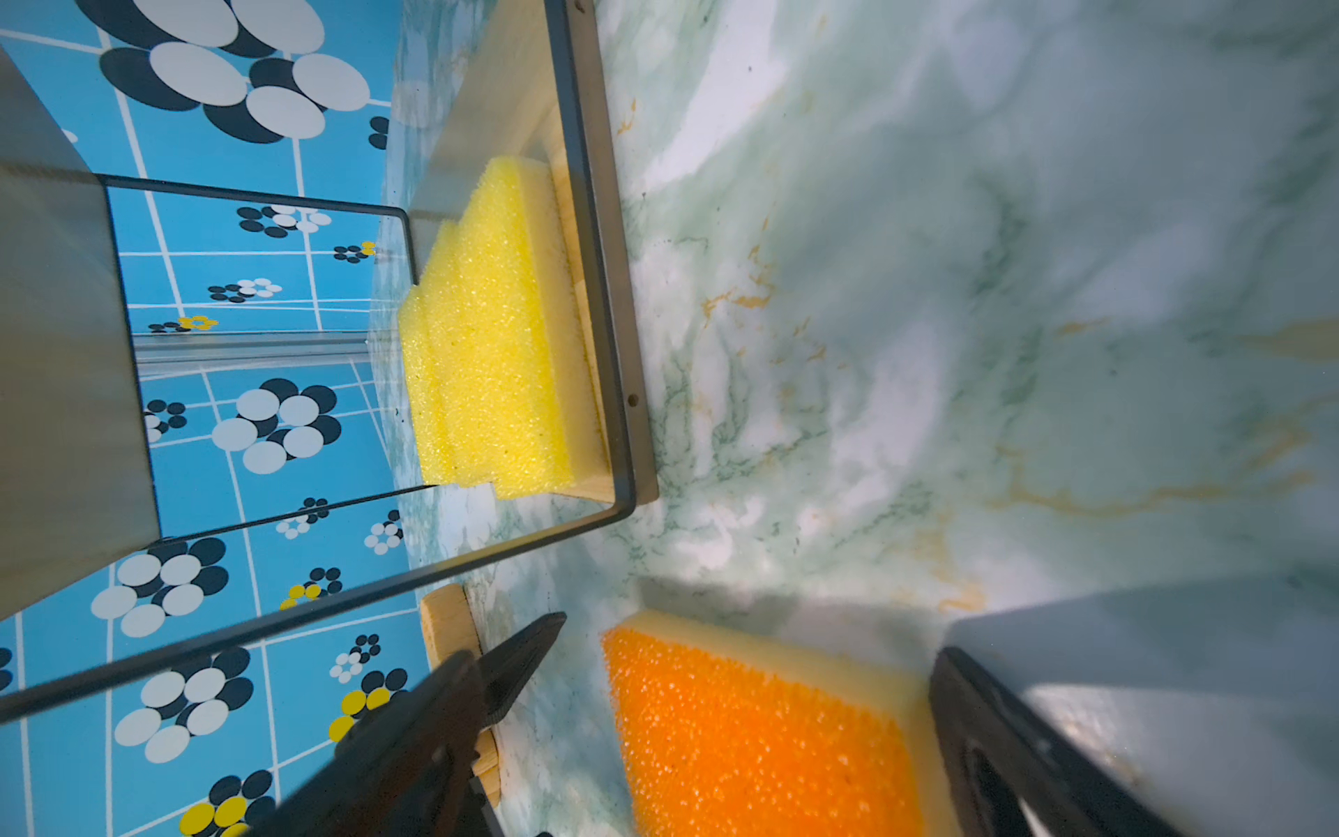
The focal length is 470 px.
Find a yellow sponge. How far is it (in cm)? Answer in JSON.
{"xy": [523, 440], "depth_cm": 17.5}
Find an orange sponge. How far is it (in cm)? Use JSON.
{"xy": [774, 739], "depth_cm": 11.0}
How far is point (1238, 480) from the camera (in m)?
0.063
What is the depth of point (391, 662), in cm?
69.9
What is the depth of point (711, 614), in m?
0.154
